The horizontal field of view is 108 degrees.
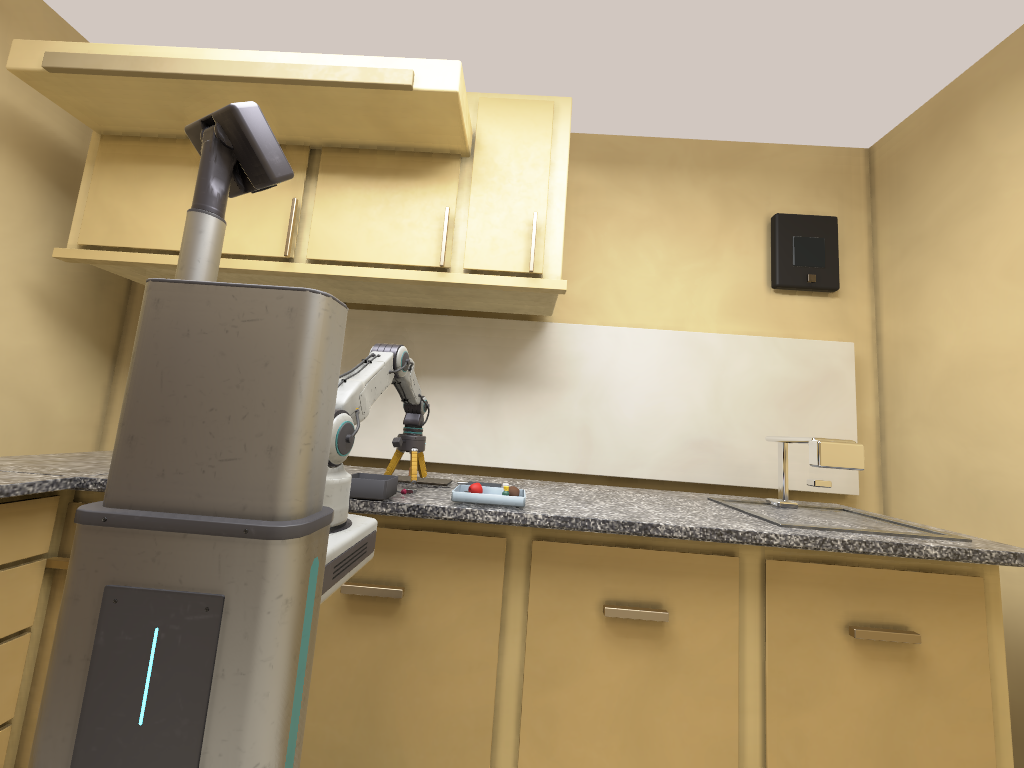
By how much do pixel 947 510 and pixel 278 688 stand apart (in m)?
2.334

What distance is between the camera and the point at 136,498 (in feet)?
1.437

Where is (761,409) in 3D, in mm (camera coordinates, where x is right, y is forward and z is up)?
(1198, 1791, -122)

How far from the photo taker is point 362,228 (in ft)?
4.826

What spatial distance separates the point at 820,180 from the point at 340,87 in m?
2.350

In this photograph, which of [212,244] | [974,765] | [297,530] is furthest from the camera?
[974,765]

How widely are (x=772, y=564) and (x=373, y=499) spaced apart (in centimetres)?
116.2

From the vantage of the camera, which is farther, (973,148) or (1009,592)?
(973,148)

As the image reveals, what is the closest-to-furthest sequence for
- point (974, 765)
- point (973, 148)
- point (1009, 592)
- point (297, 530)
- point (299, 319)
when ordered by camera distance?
point (297, 530), point (299, 319), point (974, 765), point (1009, 592), point (973, 148)

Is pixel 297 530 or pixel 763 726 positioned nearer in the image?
pixel 297 530

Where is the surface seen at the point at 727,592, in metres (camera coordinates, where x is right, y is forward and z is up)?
(0.621, 1.074, -0.600)

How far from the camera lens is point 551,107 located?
1.518 m

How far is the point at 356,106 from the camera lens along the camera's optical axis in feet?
4.291

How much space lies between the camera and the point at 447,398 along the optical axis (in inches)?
71.84

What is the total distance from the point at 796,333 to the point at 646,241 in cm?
89.3

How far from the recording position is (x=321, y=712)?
3.465ft

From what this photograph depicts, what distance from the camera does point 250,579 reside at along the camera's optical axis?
0.411 metres

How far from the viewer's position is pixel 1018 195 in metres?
1.374

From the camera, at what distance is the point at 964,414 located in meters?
1.493

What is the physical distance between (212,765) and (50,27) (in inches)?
111.05

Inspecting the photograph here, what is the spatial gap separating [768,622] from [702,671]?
0.768 ft

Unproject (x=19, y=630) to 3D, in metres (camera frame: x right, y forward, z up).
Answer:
(-1.367, 1.035, -0.684)

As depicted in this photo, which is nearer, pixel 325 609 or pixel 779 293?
pixel 325 609
